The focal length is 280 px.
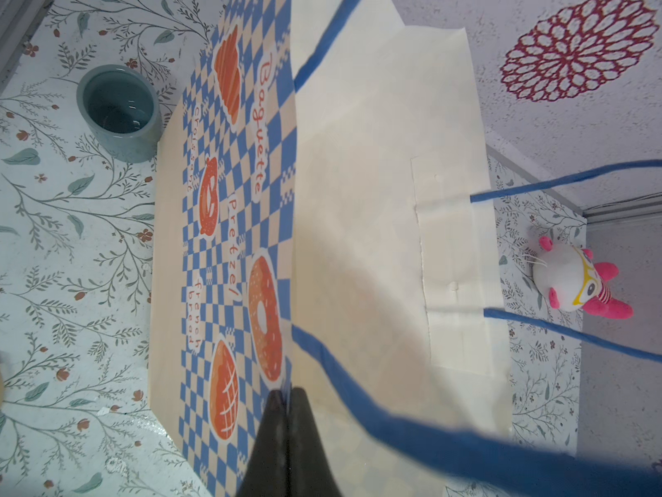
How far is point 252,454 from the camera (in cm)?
6.5

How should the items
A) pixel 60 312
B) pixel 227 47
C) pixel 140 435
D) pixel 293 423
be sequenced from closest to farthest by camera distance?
pixel 293 423
pixel 227 47
pixel 60 312
pixel 140 435

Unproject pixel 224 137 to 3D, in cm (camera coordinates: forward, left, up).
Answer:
(14.7, 6.0, 5.8)

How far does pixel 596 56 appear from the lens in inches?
19.29

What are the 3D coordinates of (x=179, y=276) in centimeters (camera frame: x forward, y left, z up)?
(21.1, 12.5, -2.2)

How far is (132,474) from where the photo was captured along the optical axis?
29.1cm

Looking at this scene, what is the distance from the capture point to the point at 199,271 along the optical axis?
17.5 cm

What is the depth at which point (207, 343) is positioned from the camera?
0.160 meters

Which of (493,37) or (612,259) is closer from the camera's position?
(493,37)

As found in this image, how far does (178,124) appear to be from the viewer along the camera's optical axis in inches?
9.37

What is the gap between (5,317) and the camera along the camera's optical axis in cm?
24.9

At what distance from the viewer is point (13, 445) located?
0.796ft

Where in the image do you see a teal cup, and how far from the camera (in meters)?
(117, 112), 0.308 meters

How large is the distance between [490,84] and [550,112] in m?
0.131

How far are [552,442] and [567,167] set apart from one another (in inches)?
21.83

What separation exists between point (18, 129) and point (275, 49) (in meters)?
0.387

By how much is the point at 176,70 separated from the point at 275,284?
414mm

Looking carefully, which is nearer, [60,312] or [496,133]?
[60,312]
